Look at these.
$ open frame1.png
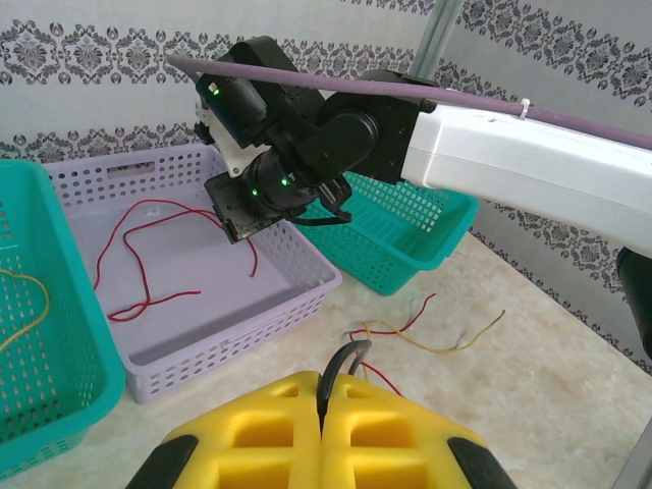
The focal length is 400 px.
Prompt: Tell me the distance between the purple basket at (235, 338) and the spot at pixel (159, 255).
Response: 213 millimetres.

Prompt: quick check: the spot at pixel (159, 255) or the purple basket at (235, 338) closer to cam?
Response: The purple basket at (235, 338).

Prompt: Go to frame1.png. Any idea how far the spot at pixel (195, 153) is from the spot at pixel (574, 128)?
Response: 521 millimetres.

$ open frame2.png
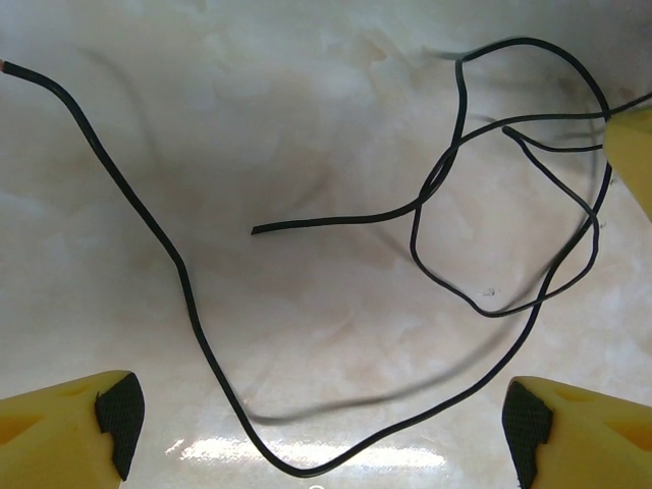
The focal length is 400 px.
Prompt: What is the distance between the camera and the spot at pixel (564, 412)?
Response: 73 millimetres.

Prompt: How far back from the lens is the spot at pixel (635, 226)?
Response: 192 millimetres.

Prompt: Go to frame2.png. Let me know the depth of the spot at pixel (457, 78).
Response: 166 millimetres.

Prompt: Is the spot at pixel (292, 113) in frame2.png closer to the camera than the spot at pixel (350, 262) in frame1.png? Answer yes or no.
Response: Yes.

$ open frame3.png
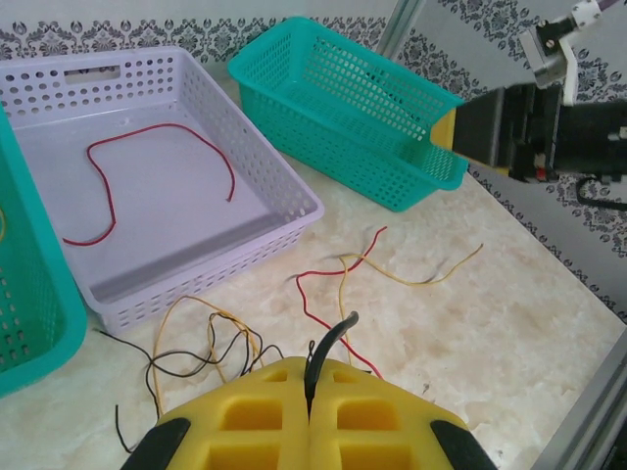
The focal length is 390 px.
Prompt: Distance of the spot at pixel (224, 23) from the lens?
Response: 588 millimetres.

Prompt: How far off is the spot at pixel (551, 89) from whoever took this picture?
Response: 280 millimetres.

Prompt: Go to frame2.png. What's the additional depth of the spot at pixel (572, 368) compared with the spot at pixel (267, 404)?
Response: 37 millimetres.

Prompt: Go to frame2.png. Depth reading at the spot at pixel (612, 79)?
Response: 188 millimetres.

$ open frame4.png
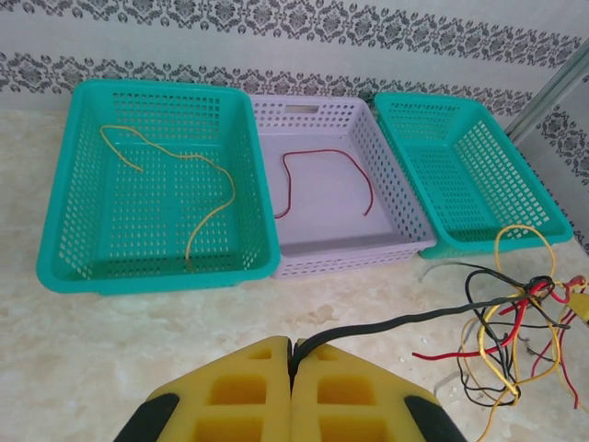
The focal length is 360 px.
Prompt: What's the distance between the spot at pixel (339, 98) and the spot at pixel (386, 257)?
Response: 326 millimetres.

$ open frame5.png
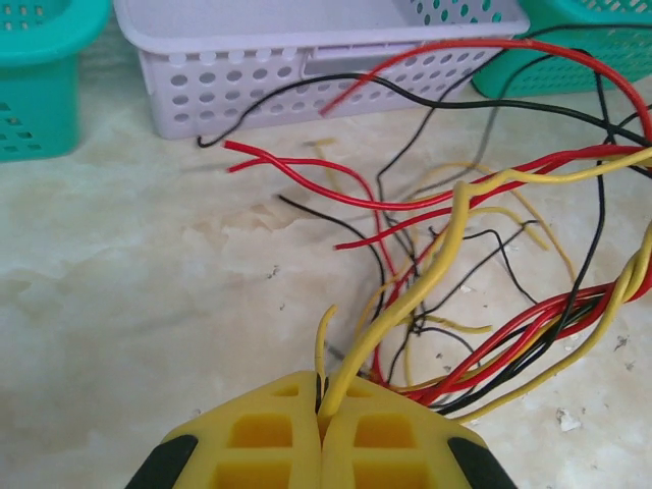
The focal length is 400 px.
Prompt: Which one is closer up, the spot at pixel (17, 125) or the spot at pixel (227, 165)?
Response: The spot at pixel (17, 125).

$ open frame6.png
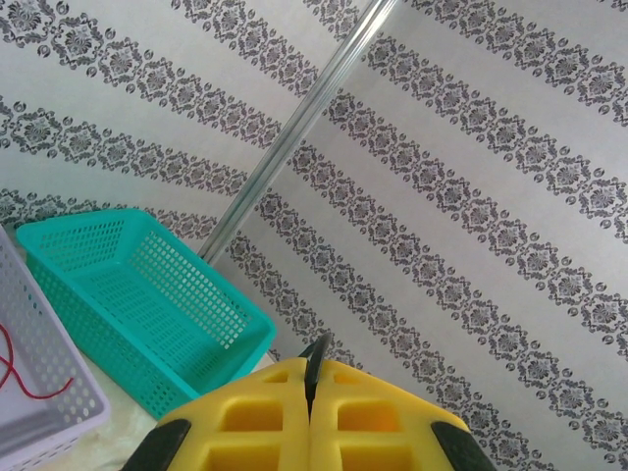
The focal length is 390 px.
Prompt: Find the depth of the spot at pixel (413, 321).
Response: 733 millimetres.

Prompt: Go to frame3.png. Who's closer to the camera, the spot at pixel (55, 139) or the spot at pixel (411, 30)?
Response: The spot at pixel (55, 139).

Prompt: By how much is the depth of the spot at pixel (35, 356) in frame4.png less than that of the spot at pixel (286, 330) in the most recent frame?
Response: 453 millimetres.

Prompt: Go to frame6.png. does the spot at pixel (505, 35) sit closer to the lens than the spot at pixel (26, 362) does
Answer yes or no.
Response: No.

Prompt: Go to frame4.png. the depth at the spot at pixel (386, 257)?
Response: 560 millimetres.

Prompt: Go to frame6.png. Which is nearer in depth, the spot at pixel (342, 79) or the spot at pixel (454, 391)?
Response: The spot at pixel (454, 391).

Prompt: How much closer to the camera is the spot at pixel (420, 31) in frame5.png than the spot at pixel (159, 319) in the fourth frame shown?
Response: 240 millimetres.

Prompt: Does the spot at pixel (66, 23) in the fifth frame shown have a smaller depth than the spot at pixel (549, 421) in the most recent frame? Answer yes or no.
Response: Yes.

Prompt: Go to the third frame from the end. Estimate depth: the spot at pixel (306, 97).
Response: 672 millimetres.

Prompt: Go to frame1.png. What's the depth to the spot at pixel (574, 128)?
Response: 244 millimetres.

